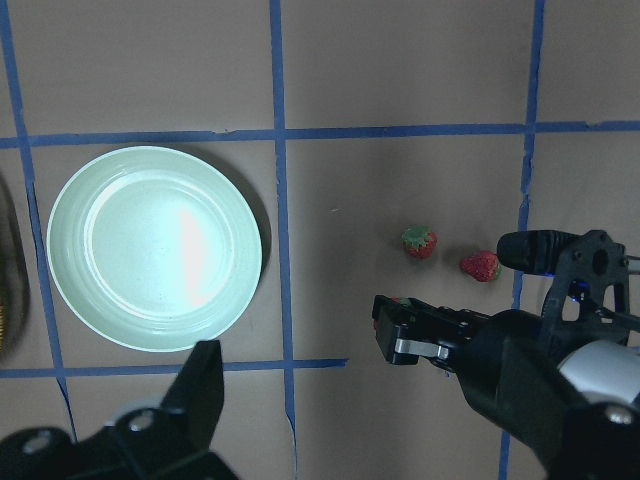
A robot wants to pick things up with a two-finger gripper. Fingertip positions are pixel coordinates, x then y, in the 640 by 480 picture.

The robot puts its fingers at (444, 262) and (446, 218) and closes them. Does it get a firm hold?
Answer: No

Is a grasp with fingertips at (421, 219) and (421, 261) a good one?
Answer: Yes

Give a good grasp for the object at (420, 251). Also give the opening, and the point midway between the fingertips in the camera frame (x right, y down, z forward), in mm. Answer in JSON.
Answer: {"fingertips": [[398, 258], [438, 222]], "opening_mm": 52, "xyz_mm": [88, 2, 457]}

